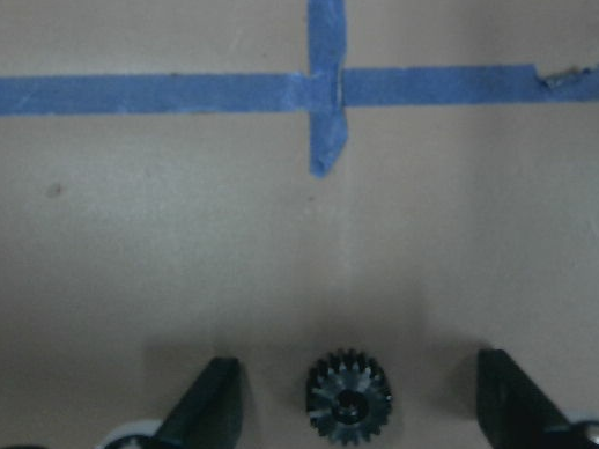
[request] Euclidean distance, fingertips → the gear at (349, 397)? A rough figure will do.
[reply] The gear at (349, 397) is 0.02 m away.
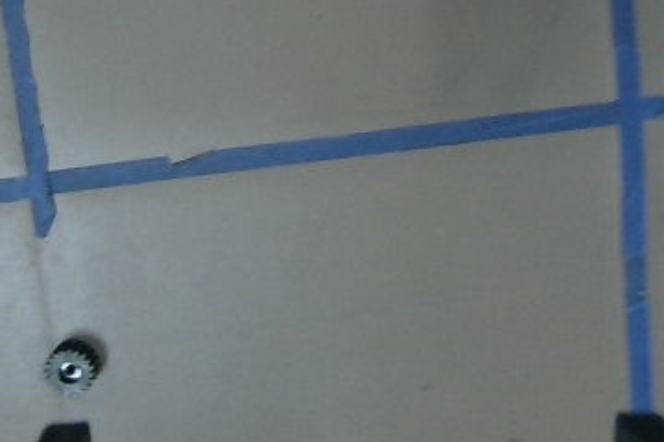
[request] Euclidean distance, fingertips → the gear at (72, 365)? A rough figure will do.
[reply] The gear at (72, 365) is 0.24 m away.
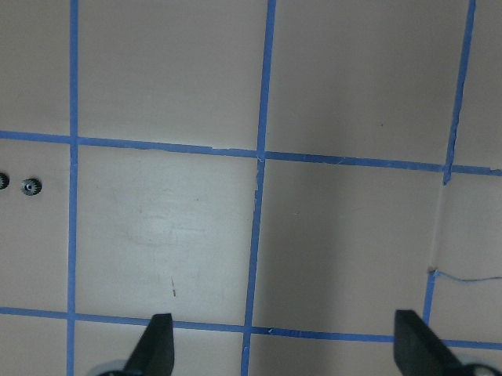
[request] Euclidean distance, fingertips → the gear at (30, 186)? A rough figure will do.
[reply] The gear at (30, 186) is 0.43 m away.
